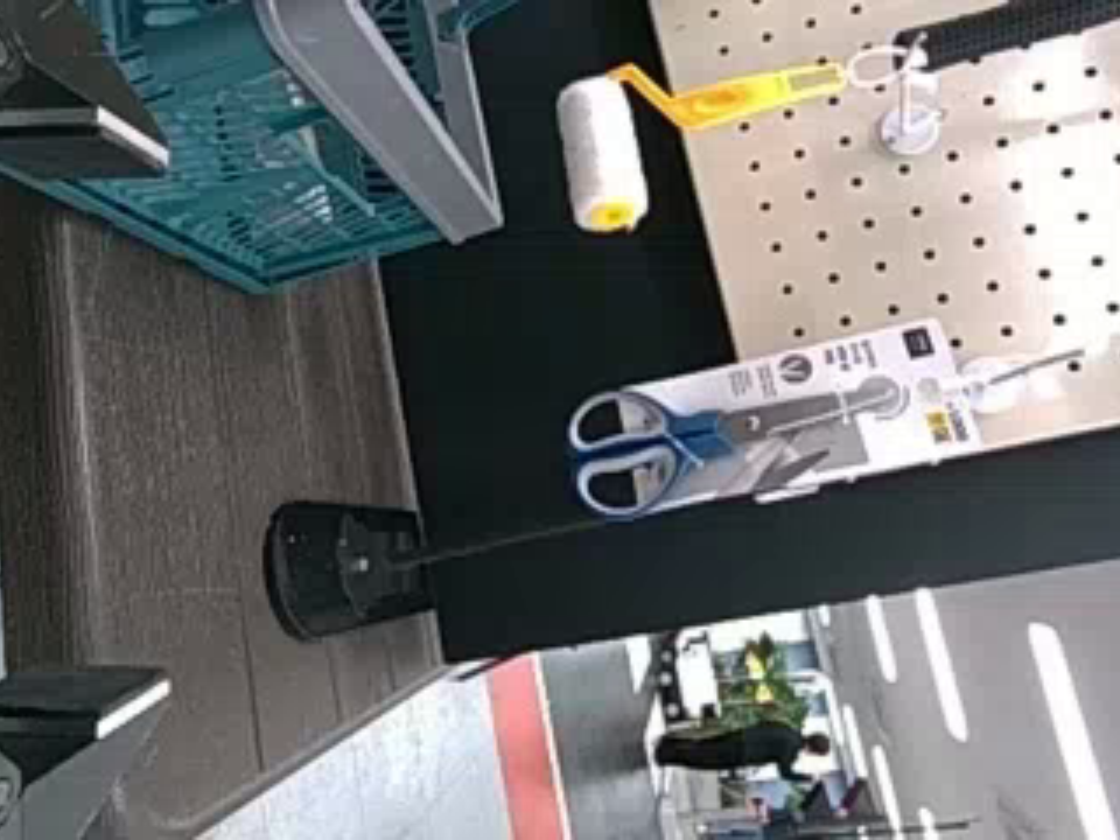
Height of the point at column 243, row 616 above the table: 0.0 centimetres.
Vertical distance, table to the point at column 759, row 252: 29.7 centimetres.
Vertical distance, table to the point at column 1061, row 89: 49.1 centimetres.
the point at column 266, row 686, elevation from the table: 0.0 centimetres.
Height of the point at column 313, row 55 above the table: 14.1 centimetres.
